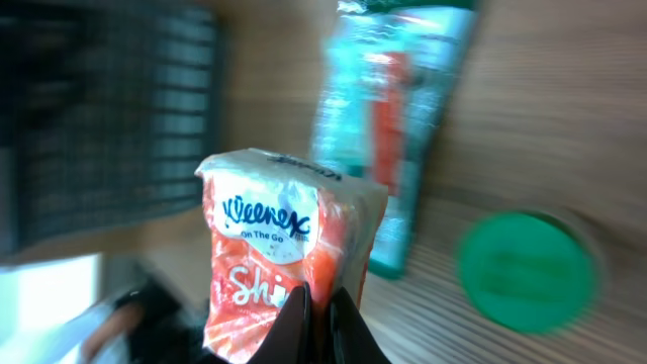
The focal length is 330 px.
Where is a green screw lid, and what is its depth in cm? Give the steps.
Location: (529, 276)
Endpoints: (484, 313), (566, 231)
Apparent size = sqrt((566 - 484)^2 + (313 - 231)^2) = 116 px
Real size ≈ 6.4 cm
Depth = focal length * real size / apparent size = 330 * 6.4 / 116 = 18.2 cm
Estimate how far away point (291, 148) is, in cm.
43.7
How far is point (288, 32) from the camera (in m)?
0.44
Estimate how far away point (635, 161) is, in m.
0.20
